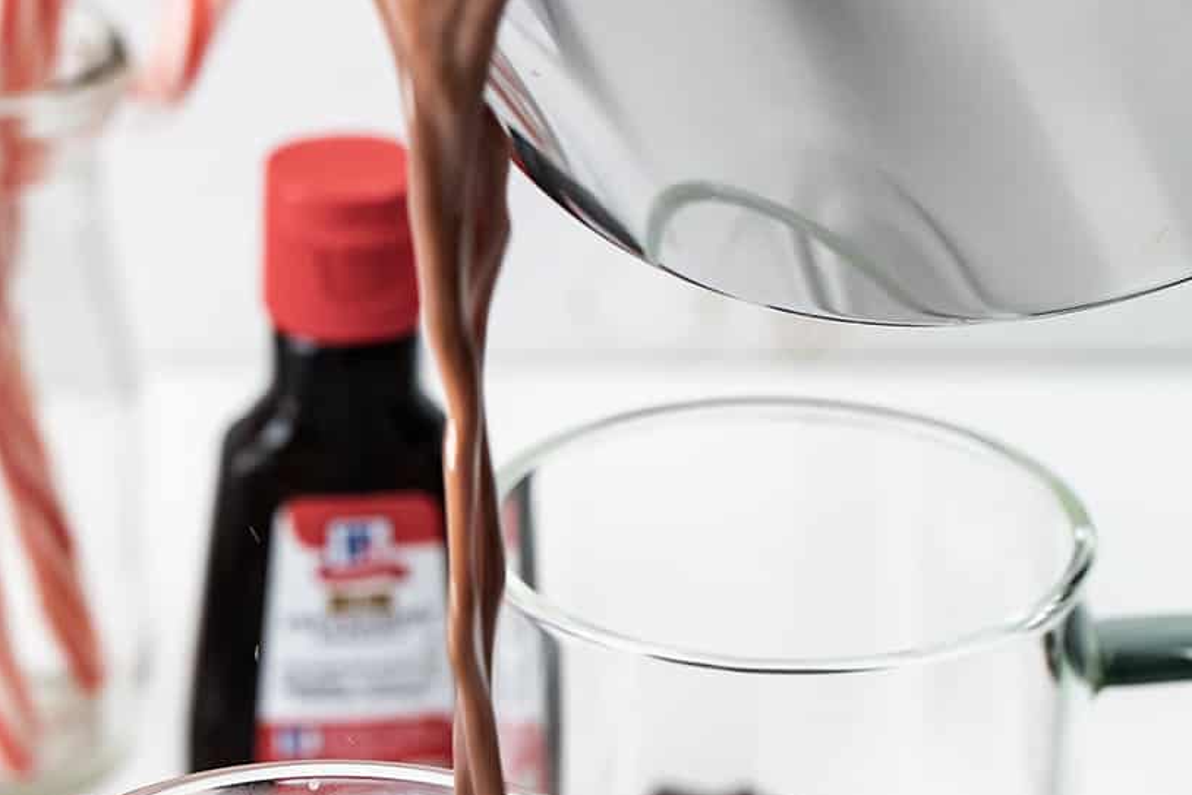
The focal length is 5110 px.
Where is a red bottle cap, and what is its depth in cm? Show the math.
Location: (340, 240)
Opposite edges: (333, 132), (347, 347)
Size in the image = sqrt((347 - 333)^2 + (347 - 132)^2) = 215 px
Actual size: about 2.8 cm
Distance from the camera = focal length * actual size / size in the image = 5110 * 2.8 / 215 = 66.5 cm
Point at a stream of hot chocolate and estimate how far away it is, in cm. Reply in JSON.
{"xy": [459, 158], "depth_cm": 51.0}
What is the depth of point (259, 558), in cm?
67.6
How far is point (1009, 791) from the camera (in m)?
0.59
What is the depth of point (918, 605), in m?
0.63
